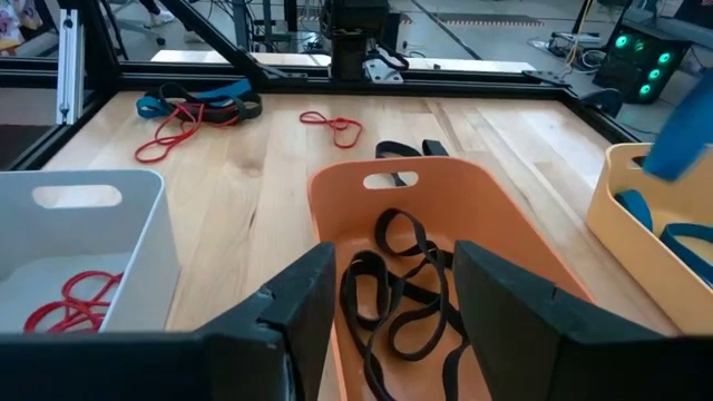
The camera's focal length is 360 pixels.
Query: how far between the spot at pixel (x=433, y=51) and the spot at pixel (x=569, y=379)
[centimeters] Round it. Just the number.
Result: 354
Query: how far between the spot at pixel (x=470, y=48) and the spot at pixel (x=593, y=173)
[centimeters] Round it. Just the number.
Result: 334
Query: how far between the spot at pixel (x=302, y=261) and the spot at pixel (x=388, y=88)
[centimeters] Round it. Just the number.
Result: 52
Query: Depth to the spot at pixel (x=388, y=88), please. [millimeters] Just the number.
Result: 573
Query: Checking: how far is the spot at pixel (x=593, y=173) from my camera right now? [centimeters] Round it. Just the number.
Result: 44
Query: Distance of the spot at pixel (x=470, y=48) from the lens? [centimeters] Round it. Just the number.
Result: 337
